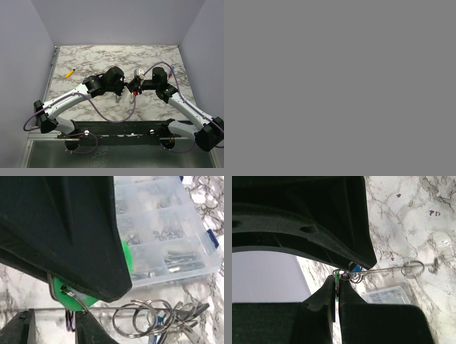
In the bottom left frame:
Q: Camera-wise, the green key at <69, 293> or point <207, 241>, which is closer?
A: The green key at <69, 293> sits closer.
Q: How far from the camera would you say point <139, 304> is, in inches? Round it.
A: 16 in.
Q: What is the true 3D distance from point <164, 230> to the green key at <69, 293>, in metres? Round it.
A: About 0.35 m apart.
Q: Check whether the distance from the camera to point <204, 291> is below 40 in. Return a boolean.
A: true
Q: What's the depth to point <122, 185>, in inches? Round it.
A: Depth: 20 in.
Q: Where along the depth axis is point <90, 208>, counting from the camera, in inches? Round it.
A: Depth: 5 in.
